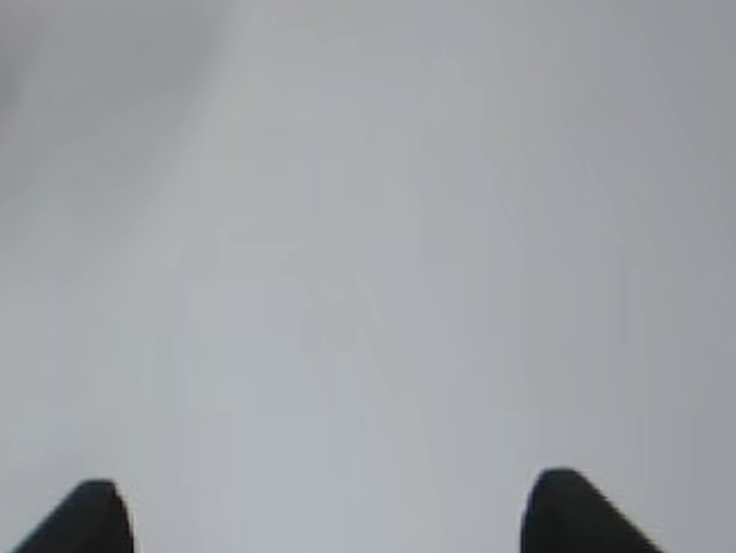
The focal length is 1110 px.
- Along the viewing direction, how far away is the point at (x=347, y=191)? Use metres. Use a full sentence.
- From the lens, the point at (x=347, y=191) is about 0.46 m away.
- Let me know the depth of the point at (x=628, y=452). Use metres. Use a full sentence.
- The picture puts the point at (x=628, y=452) at a depth of 0.39 m.
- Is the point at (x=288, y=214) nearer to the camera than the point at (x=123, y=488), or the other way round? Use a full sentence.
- Comparing the point at (x=123, y=488) with the point at (x=288, y=214), the nearer to the camera is the point at (x=123, y=488).
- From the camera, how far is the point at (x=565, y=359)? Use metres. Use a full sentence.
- The distance from the camera to the point at (x=565, y=359) is 0.41 m.
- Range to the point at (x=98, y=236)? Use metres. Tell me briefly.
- The point at (x=98, y=236) is at a depth of 0.45 m.
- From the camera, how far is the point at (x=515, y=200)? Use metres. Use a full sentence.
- Along the camera's viewing axis, the point at (x=515, y=200) is 0.46 m out.
